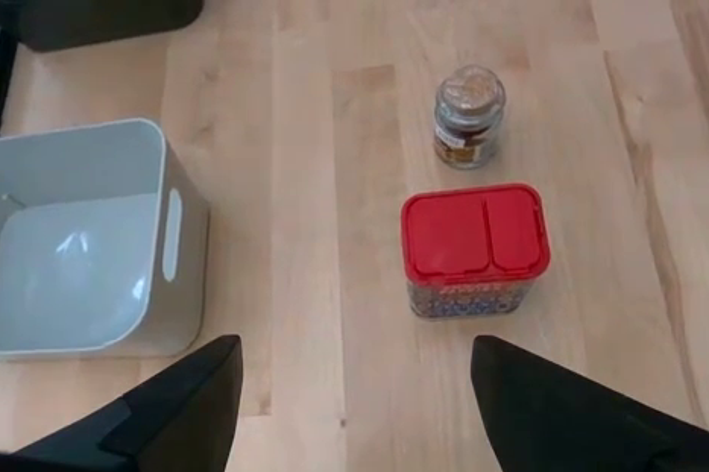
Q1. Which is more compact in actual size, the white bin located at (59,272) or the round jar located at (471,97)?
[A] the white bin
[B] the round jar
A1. B

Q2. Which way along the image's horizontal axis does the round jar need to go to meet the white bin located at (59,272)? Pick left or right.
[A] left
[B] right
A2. A

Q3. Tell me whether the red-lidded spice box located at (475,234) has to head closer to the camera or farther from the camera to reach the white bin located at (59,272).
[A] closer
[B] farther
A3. B

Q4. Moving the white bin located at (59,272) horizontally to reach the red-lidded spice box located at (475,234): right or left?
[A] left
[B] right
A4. B

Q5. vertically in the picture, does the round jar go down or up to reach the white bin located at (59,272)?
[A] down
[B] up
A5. A

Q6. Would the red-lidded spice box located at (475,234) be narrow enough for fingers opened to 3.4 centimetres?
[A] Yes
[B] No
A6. B

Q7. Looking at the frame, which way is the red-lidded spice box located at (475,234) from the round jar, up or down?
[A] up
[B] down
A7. B

